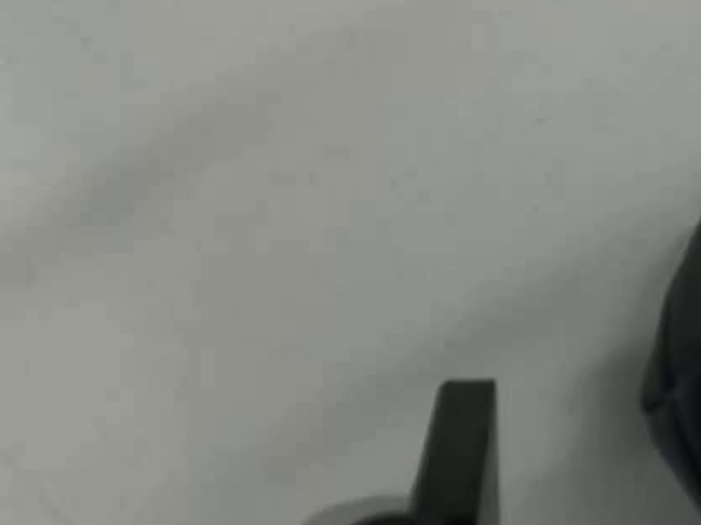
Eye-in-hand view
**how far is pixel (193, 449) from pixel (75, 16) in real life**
Straight line: 0.070 m.

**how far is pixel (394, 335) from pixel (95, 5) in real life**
Straight line: 0.064 m.

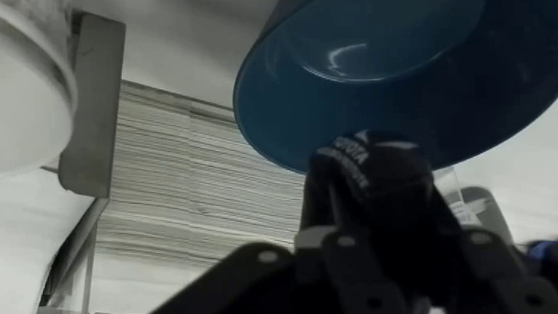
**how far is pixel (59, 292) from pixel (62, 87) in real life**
Straight line: 0.209 m.

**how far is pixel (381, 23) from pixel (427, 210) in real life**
Straight line: 0.211 m.

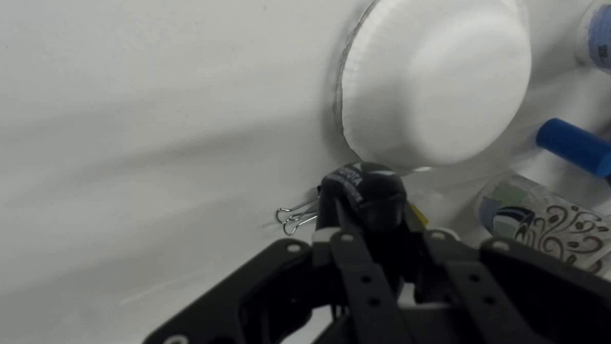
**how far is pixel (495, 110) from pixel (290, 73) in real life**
Straight line: 0.135 m.

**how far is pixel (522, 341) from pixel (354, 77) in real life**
Straight line: 0.184 m.

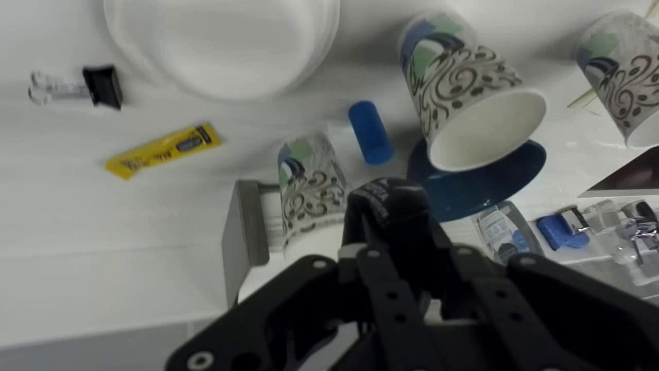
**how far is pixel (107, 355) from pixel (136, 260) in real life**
Straight line: 0.182 m.

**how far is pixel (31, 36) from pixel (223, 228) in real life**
Straight line: 0.342 m.

